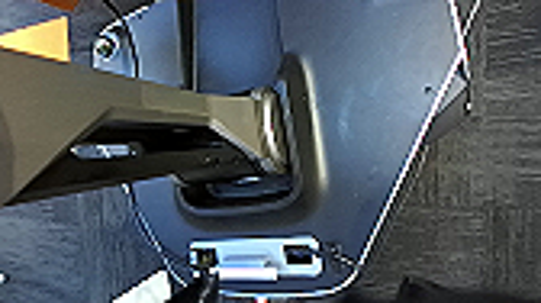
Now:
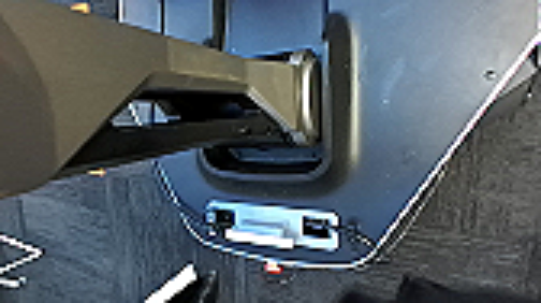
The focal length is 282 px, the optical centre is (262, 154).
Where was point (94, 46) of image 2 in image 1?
moved
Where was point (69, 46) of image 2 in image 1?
moved
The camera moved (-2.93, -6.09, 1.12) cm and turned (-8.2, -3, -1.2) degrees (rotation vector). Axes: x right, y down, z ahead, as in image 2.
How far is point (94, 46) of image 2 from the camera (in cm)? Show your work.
In image 1: it moved, so can't triangulate
Estimated depth ≈ 13.4 cm
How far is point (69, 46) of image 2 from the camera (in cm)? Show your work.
In image 1: it moved, so can't triangulate
Estimated depth ≈ 12.3 cm
